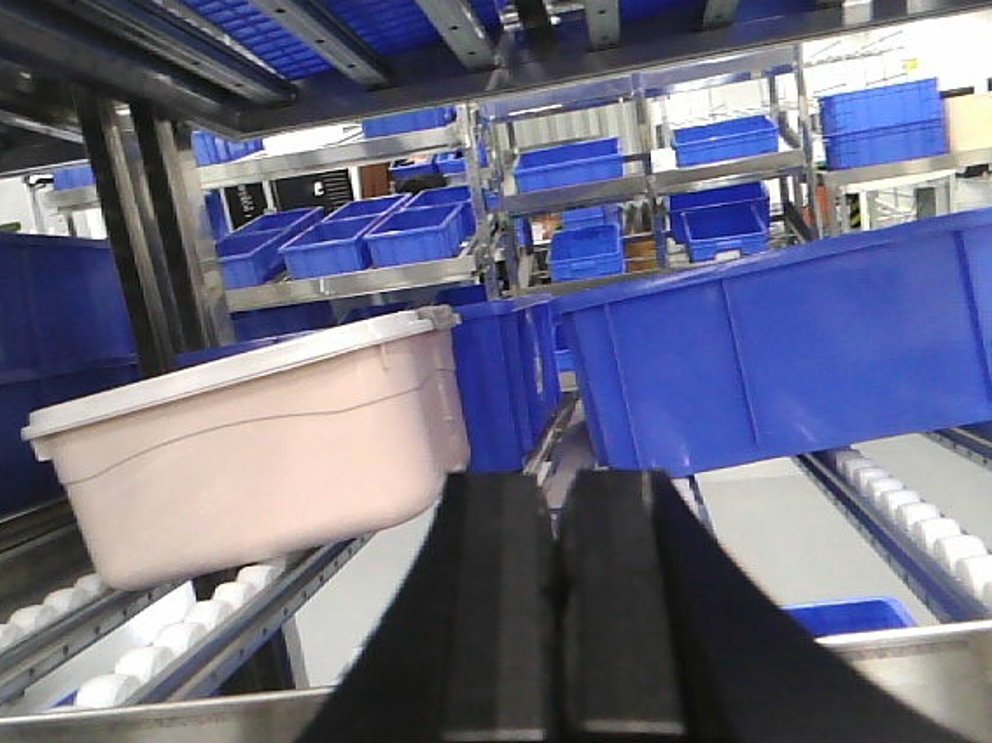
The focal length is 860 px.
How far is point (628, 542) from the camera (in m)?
0.098
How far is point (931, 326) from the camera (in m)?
0.678
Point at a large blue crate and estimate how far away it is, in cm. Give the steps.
Position in the image: (826, 340)
Edge pixels: (829, 238), (869, 440)
Apparent size = √((869 − 829)² + (440 − 238)²) = 206 px
Physical size ≈ 16.6 cm
Depth = focal length × physical size / apparent size = 860 × 16.6 / 206 = 69.3 cm
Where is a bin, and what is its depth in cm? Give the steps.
Position in the image: (249, 436)
Edge pixels: (233, 356), (286, 553)
Apparent size = √((286 − 233)² + (553 − 356)²) = 204 px
Physical size ≈ 14.6 cm
Depth = focal length × physical size / apparent size = 860 × 14.6 / 204 = 61.5 cm
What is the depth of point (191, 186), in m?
1.227
